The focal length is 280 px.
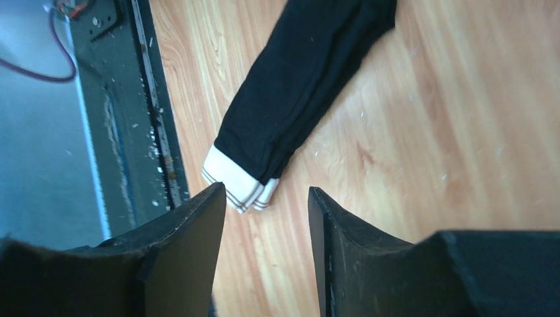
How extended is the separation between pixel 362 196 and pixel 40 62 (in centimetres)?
53.8

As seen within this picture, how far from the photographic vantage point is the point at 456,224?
0.220 metres

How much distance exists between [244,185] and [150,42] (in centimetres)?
23.5

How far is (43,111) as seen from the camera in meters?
0.455

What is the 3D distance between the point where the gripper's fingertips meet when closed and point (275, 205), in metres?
0.141

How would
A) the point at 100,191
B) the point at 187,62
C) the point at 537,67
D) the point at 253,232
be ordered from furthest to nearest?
the point at 100,191
the point at 187,62
the point at 253,232
the point at 537,67

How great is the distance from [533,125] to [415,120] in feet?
0.251

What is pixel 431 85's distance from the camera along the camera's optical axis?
22.5 cm

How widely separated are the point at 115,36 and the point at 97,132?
0.134 m

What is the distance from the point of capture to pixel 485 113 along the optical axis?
211 millimetres

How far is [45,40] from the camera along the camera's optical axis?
0.448 m

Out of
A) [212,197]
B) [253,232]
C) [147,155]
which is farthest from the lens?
[147,155]

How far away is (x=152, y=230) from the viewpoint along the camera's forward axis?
8.8 centimetres

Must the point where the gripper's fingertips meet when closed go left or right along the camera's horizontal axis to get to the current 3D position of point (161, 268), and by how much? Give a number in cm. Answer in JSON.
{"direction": "left", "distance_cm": 2.2}

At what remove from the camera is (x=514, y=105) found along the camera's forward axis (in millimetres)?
203

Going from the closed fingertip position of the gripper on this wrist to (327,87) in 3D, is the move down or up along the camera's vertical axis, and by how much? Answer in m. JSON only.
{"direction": "up", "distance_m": 0.078}

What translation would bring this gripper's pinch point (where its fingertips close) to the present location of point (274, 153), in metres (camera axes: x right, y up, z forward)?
(0.003, 0.021, 0.119)

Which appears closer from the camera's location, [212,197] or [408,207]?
[212,197]

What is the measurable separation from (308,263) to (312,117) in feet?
0.457

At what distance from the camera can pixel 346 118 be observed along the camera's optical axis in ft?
0.835

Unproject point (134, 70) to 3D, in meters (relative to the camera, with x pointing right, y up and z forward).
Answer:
(-0.188, 0.114, 0.371)

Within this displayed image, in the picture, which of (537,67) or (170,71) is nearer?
(537,67)

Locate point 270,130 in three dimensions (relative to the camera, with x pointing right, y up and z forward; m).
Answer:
(-0.006, 0.025, 0.266)

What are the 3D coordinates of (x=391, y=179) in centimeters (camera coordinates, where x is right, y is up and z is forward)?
(9.7, -2.0, 24.0)

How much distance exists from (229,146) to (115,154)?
199mm

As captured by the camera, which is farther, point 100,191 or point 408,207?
point 100,191

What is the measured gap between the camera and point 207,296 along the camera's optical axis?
0.361ft
